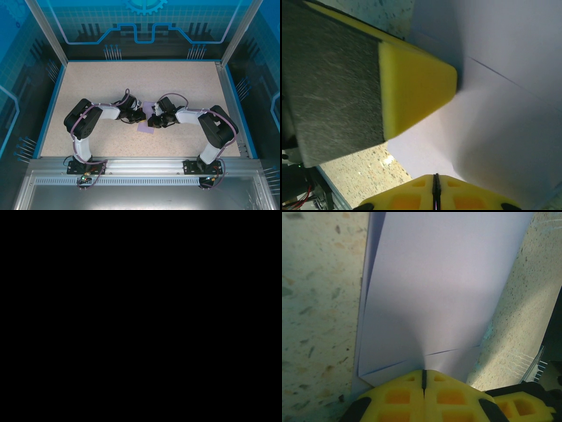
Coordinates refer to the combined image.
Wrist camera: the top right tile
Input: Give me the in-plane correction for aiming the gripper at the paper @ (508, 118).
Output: Right: 3.0 cm, up: 3.7 cm
